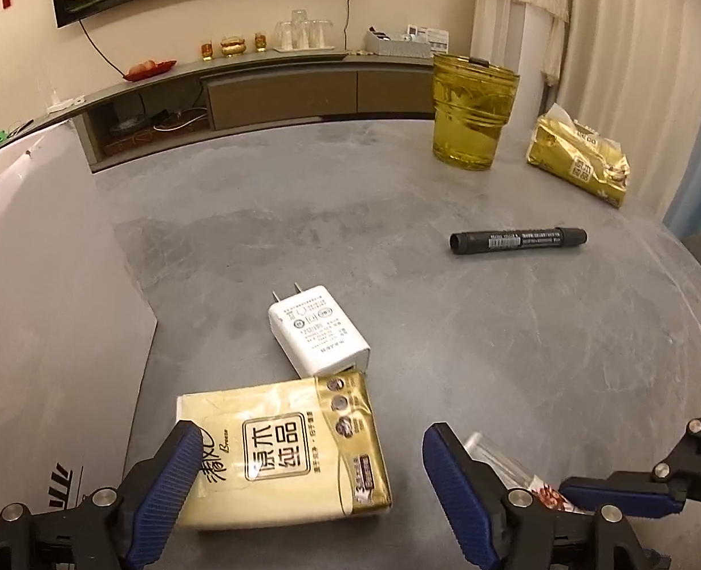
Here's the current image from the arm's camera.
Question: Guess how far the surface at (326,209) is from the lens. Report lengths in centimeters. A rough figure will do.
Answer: Approximately 26 centimeters.

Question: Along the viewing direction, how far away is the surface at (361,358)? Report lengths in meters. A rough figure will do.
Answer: 0.15 meters, roughly.

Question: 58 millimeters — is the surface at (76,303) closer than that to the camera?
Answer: No

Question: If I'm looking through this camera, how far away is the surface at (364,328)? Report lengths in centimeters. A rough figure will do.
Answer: Maybe 18 centimeters.

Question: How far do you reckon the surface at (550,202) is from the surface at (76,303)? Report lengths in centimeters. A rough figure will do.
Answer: Around 38 centimeters, point to point.

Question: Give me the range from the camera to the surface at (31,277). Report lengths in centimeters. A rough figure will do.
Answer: Looks like 7 centimeters.

